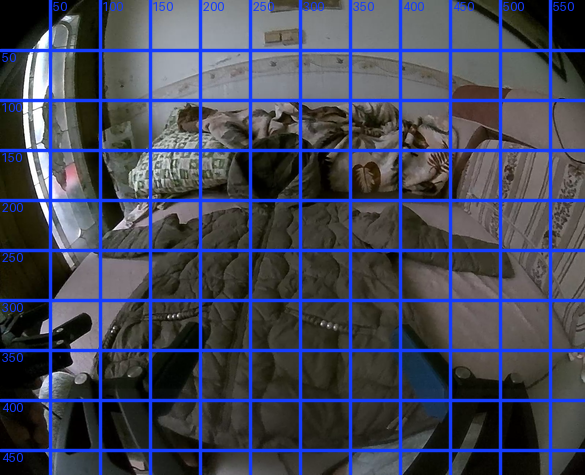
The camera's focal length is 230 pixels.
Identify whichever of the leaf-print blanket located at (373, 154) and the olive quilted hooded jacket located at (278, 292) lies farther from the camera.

the leaf-print blanket

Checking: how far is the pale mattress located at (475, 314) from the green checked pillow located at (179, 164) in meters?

about 0.951 m

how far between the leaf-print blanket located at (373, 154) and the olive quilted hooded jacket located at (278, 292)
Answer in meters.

about 0.598 m

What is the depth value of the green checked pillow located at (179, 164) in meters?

about 0.686 m

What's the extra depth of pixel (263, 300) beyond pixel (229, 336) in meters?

about 0.057 m

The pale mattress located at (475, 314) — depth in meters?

about 0.326 m

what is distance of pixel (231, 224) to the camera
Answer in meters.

about 0.570 m

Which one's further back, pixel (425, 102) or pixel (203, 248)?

pixel (425, 102)

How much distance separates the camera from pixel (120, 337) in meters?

about 0.276 m

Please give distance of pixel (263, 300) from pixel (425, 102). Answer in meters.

about 1.076 m

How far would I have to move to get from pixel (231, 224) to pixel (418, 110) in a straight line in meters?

about 0.949 m

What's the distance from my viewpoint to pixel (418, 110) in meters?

about 0.764 m

